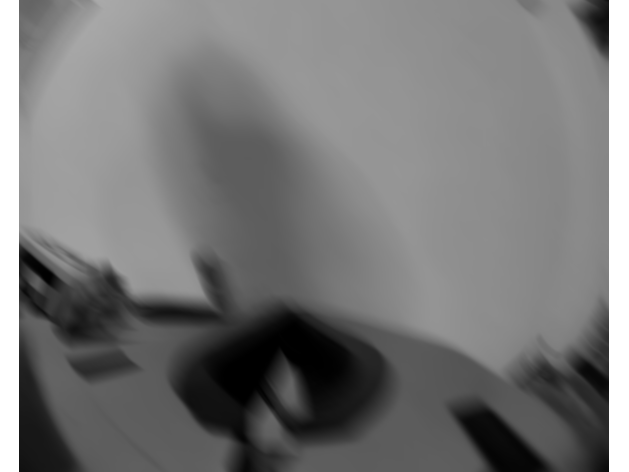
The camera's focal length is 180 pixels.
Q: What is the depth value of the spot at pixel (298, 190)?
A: About 22.8 cm.
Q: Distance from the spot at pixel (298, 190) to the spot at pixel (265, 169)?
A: About 5.3 cm.
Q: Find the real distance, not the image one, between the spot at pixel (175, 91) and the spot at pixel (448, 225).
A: About 48.5 cm.
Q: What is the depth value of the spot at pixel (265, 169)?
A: About 21.9 cm.
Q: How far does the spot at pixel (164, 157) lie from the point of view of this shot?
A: About 20.5 cm.
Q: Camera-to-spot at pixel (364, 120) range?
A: About 20.4 cm.
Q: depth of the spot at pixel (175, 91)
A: About 17.5 cm.
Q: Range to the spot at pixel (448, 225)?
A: About 24.7 cm.
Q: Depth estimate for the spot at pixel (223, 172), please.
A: About 21.7 cm.
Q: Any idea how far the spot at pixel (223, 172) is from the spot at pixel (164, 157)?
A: About 11.5 cm.
